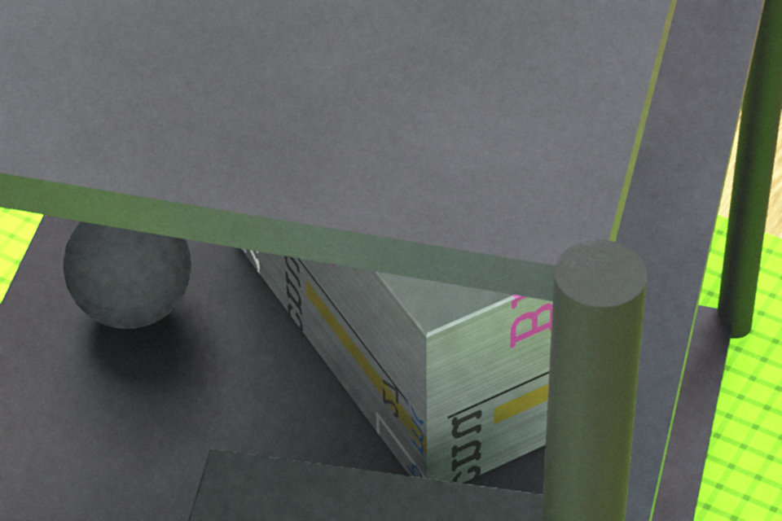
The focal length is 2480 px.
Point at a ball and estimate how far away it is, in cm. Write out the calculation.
Location: (125, 274)
Endpoints: (62, 268), (186, 289)
Span in pixels = √((186 - 62)² + (289 - 268)²) = 126 px
Physical span ≈ 3.9 cm
Depth = focal length · physical span / span in pixels = 2480 · 3.9 / 126 = 76.8 cm
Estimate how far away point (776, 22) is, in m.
0.995
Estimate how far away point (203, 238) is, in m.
0.465
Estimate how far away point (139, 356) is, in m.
0.775
